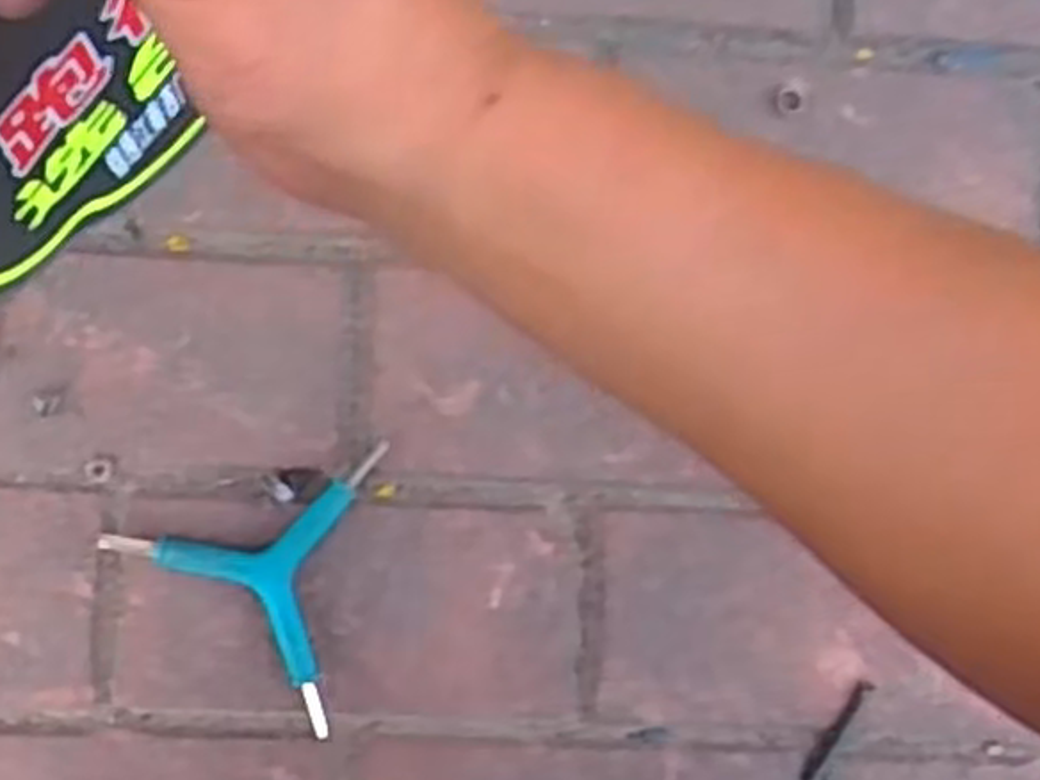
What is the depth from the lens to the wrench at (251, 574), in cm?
52.2
